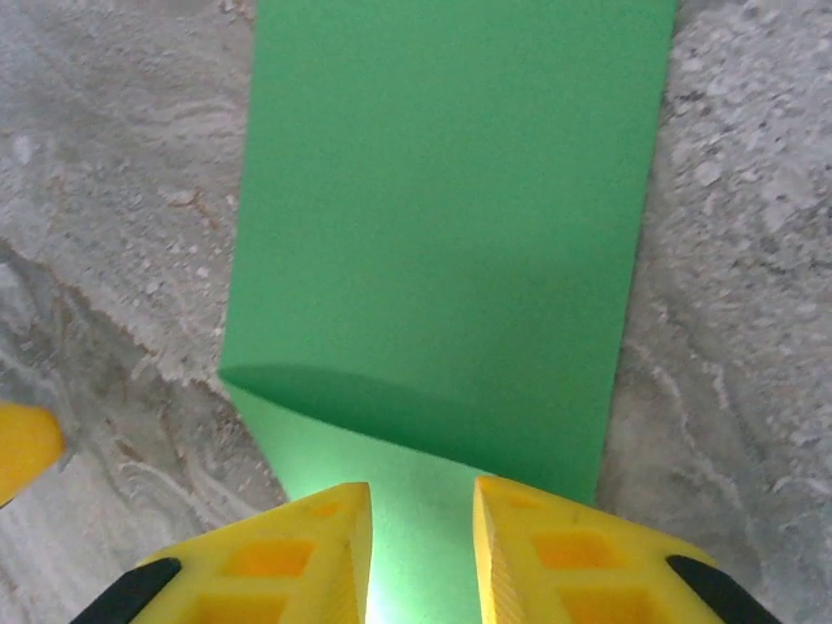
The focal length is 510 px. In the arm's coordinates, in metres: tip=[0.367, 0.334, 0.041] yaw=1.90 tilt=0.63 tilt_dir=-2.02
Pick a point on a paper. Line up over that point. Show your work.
Paper: pixel (442, 234)
Spot straight below the gripper: (462, 473)
Offset right in the image ≈ -0.003 m
Offset up in the image ≈ 0.052 m
Image right, in the arm's axes = (cos(yaw), sin(yaw)) = (cos(1.90), sin(1.90)) = (-0.323, 0.946)
Image up, in the arm's axes = (-sin(yaw), cos(yaw)) = (-0.946, -0.323)
Move = offset right × image right + offset up × image up = -0.003 × (-0.323, 0.946) + 0.052 × (-0.946, -0.323) = (-0.048, -0.020) m
Target = tip + move = (0.367, 0.334) + (-0.048, -0.020) = (0.319, 0.314) m
Distance to move = √((-0.048)² + (-0.020)²) = 0.052 m
Already lined up (within 0.02 m)? 0.052 ≥ 0.02, so no
